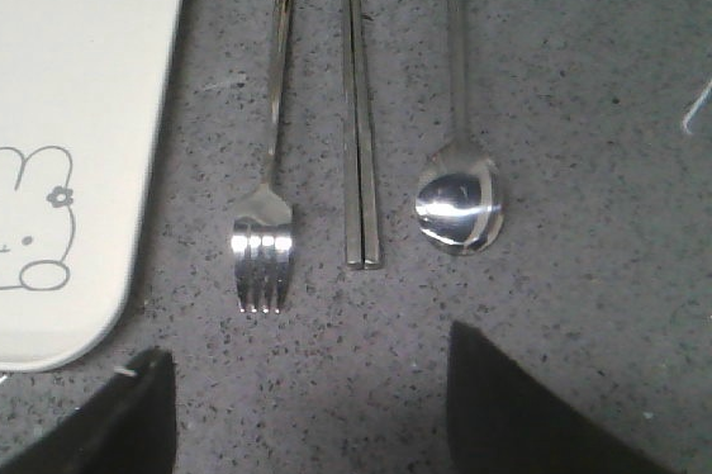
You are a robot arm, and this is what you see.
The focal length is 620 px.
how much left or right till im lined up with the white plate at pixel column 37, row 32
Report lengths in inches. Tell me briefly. Best guess: 6 in to the left.
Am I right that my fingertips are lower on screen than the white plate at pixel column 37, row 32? Yes.
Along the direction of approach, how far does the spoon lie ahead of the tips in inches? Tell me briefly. Around 6 in forward.
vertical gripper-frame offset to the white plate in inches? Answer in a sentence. I'd say 2 in up.
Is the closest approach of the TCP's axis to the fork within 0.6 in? No.
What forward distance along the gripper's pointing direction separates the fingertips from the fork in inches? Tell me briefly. Roughly 6 in.
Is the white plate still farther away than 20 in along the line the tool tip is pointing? No.
